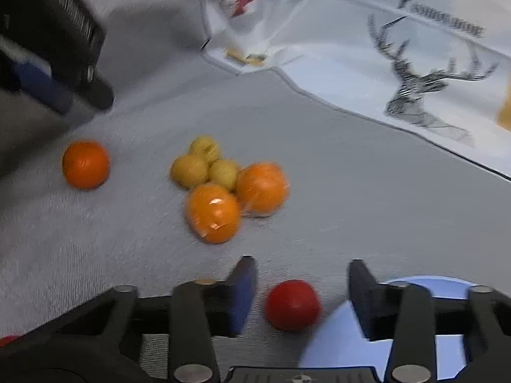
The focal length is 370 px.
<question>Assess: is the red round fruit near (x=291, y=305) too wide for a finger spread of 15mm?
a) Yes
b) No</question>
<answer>a)</answer>
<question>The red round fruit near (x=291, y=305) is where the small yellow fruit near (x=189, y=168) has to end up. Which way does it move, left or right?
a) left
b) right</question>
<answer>b)</answer>
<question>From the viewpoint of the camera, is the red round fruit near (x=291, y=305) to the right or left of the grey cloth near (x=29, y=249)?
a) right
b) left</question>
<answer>a)</answer>
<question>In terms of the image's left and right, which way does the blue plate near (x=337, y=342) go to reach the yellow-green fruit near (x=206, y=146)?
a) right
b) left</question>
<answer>b)</answer>
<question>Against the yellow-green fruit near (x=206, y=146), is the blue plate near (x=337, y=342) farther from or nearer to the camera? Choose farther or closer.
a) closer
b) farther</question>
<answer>a)</answer>
